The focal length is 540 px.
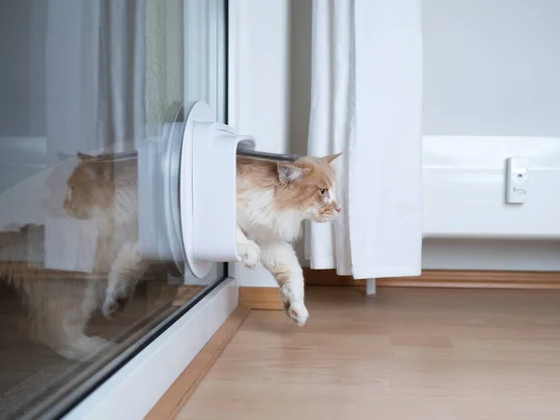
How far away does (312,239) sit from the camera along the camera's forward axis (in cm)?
166

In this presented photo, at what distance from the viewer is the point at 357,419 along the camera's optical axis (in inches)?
32.5

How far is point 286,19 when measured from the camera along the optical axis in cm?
188

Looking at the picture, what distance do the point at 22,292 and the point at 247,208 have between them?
660 mm

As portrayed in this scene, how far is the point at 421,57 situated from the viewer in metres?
1.64

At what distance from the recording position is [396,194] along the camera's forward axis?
1.63 meters

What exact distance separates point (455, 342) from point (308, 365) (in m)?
0.40

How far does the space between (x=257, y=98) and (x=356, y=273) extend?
61 centimetres

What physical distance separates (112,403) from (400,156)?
1194 mm

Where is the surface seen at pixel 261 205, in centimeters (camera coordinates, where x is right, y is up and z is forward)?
(-4, 1, 115)

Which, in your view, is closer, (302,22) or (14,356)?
(14,356)

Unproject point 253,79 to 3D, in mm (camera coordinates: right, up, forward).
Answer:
(-83, 401, 1666)

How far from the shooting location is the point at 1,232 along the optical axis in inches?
18.9

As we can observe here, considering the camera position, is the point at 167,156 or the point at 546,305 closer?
the point at 167,156

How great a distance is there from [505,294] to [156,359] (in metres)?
1.54

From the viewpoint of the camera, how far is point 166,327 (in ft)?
3.23

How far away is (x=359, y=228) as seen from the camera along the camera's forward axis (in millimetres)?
1598

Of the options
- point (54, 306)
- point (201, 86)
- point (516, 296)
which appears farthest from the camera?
point (516, 296)

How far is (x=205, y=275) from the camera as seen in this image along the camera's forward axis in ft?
4.09

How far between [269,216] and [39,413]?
70 centimetres

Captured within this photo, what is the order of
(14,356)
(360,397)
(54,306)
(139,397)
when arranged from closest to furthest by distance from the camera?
(14,356)
(54,306)
(139,397)
(360,397)

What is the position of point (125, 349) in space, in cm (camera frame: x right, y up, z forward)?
(-23, -20, 79)

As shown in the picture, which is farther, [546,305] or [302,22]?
[302,22]
